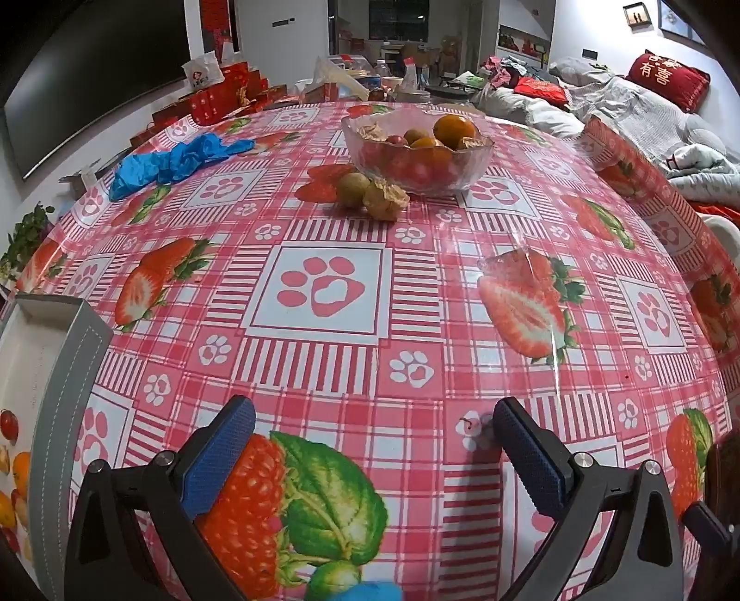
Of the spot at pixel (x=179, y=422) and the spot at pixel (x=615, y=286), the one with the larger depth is the spot at pixel (x=615, y=286).
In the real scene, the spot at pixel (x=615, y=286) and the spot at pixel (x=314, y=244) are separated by 0.22 m, point to point.
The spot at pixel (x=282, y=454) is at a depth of 0.10 m.
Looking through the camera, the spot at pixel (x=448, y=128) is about 0.20 m away.
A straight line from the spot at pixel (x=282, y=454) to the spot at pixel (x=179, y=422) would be 0.06 m long.
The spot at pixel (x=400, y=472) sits 0.10 m from the camera.
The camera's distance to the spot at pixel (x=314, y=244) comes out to 0.17 m.
